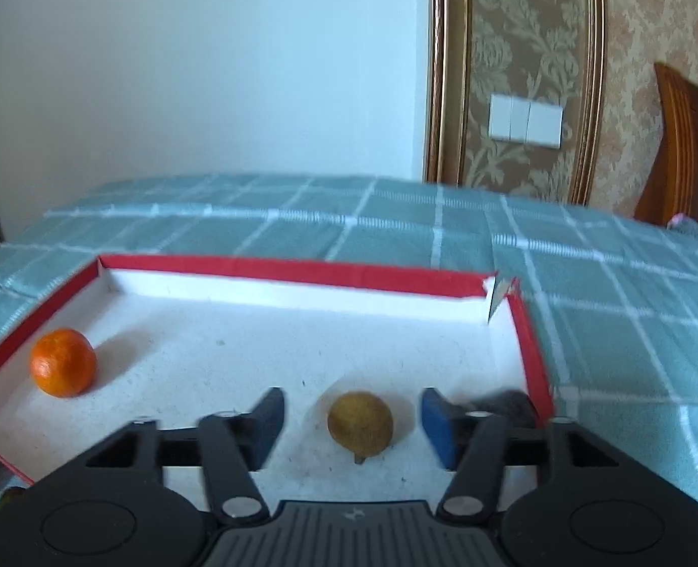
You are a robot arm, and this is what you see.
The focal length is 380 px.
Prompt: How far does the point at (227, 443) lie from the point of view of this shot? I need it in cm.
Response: 7.7 centimeters

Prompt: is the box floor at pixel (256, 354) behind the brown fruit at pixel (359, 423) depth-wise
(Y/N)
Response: Y

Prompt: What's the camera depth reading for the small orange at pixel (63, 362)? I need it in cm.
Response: 16.8 centimeters

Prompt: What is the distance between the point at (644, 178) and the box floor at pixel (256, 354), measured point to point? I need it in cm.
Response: 108.3 centimeters

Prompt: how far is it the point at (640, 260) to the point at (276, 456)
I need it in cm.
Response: 42.6 centimeters

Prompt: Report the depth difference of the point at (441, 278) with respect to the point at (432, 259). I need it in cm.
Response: -9.1 centimeters

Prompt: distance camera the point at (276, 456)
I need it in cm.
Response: 16.0 centimeters

